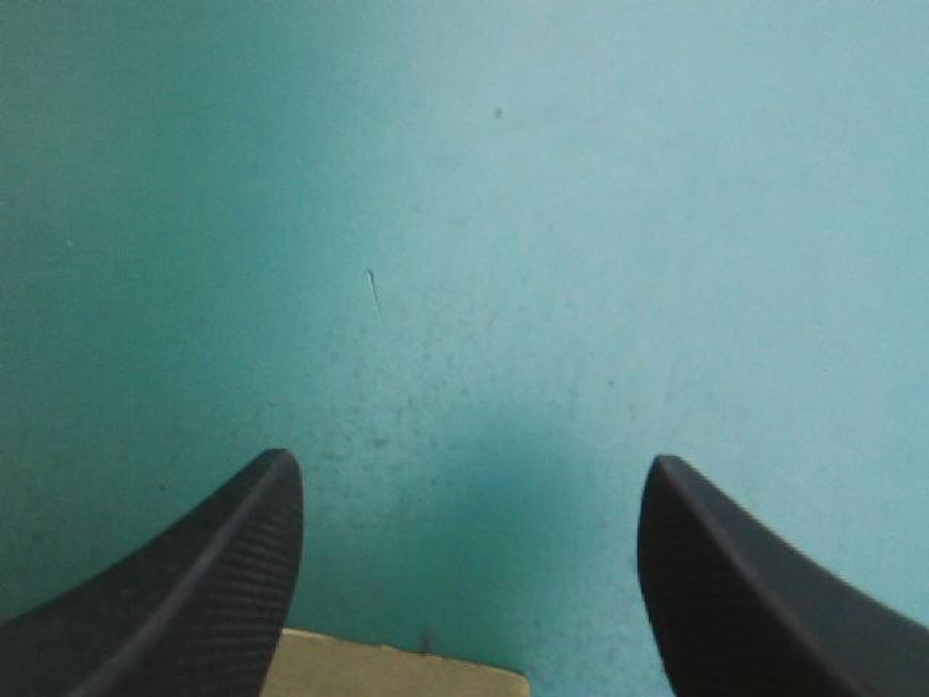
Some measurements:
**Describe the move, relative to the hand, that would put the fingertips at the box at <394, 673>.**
2.7 centimeters to the left; 14.7 centimeters down; 10.2 centimeters forward.

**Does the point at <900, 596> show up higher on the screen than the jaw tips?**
No.

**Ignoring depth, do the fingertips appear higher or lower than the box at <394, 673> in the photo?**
Higher.

